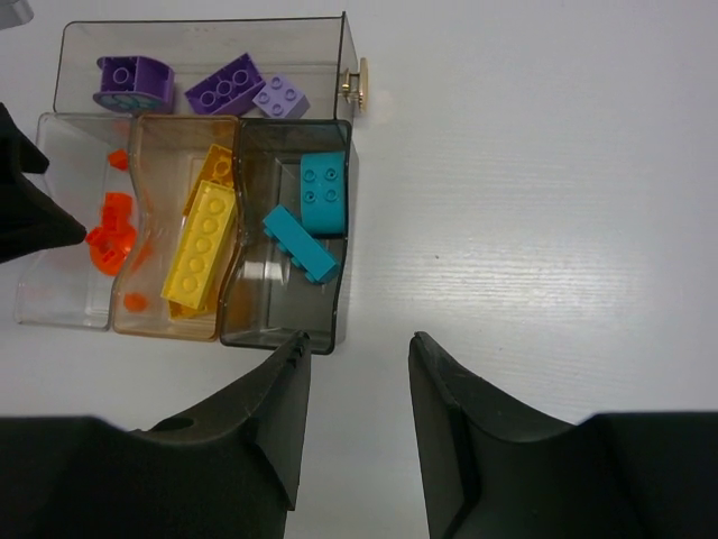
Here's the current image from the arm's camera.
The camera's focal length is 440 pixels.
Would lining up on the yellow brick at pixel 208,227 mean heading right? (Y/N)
N
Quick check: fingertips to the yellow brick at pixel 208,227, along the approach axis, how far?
~0.172 meters
